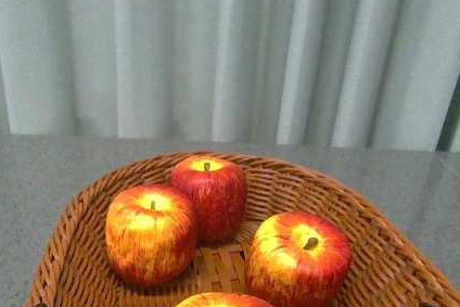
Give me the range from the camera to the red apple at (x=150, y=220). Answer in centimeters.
29.4 centimeters.
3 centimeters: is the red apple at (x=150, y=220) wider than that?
Yes.
